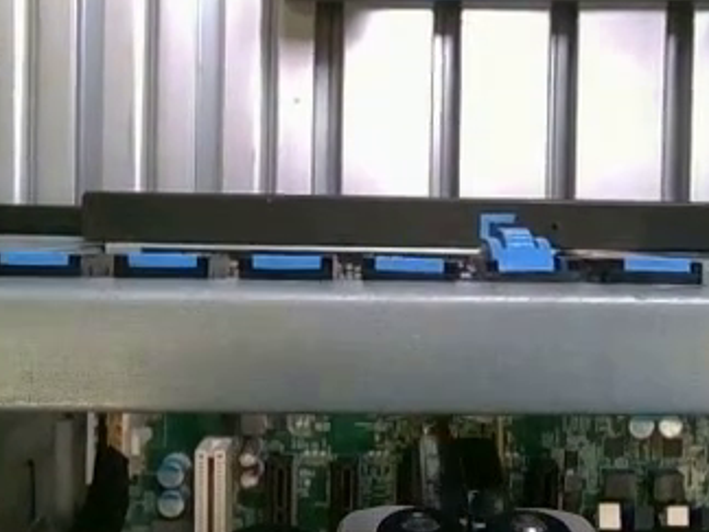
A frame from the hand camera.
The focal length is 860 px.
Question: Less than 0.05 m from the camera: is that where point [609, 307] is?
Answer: no

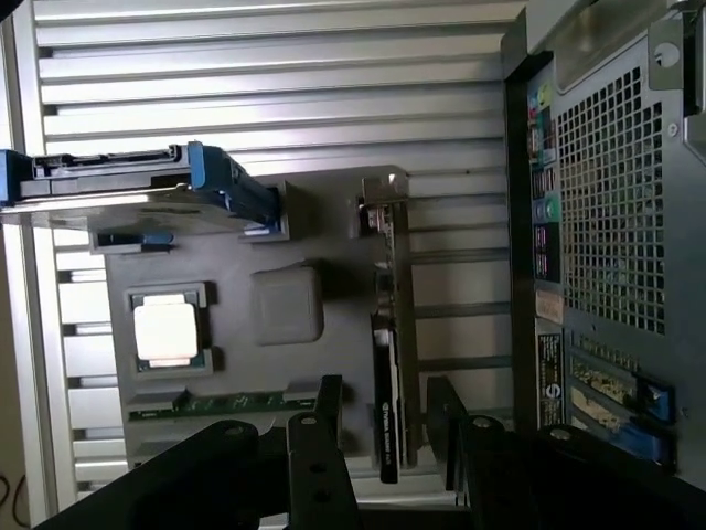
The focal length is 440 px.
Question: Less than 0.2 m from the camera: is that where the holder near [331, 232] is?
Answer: no

